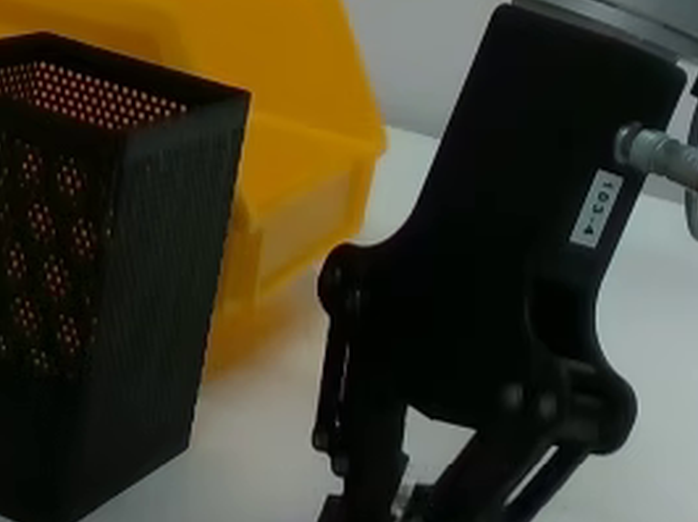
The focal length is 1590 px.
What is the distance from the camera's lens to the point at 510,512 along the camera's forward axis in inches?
15.01

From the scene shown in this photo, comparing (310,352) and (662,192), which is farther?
(662,192)

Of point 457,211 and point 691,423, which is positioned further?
point 691,423

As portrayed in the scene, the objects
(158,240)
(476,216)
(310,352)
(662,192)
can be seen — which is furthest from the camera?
(662,192)

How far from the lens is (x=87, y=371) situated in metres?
0.397

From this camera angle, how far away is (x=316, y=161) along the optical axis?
599 mm

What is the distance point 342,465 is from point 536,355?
0.067m

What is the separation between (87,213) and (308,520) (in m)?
0.115

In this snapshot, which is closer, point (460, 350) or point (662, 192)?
point (460, 350)

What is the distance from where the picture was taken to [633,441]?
53.9 cm

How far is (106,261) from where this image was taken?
38.7 centimetres

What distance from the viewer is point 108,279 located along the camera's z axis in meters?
0.390

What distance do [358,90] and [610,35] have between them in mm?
264

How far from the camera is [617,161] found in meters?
0.347

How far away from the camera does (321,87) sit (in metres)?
0.603

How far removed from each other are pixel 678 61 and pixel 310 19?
0.265 m

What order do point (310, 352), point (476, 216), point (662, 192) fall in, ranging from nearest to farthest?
point (476, 216) → point (310, 352) → point (662, 192)

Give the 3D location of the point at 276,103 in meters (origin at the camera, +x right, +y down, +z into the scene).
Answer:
(-0.028, -0.060, 0.609)

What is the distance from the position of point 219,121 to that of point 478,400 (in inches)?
4.35

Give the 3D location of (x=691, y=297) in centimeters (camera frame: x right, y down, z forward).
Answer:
(14.6, 1.5, 70.0)

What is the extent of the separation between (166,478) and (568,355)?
0.141 meters

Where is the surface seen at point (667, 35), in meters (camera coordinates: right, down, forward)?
(0.068, -0.048, 0.345)

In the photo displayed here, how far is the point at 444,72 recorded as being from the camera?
0.910m
